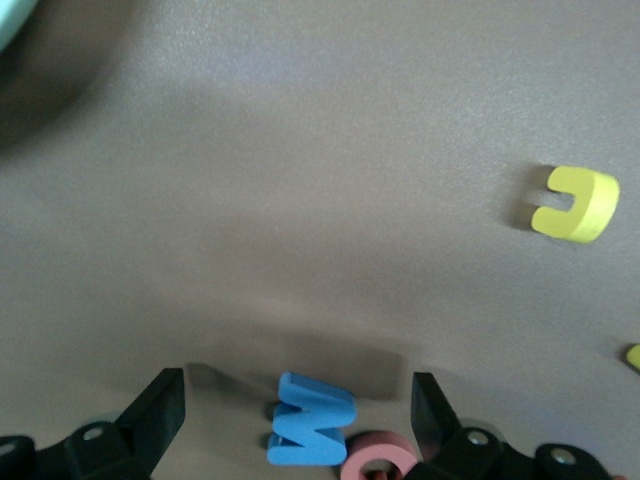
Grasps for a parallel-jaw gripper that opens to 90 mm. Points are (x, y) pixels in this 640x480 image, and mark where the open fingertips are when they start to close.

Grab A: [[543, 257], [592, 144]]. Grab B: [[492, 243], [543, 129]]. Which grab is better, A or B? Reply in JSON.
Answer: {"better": "A", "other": "misses"}

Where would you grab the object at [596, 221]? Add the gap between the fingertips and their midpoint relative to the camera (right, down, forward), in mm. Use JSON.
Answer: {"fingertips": [[551, 136], [564, 262]], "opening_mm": 45, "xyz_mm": [80, -14, 131]}

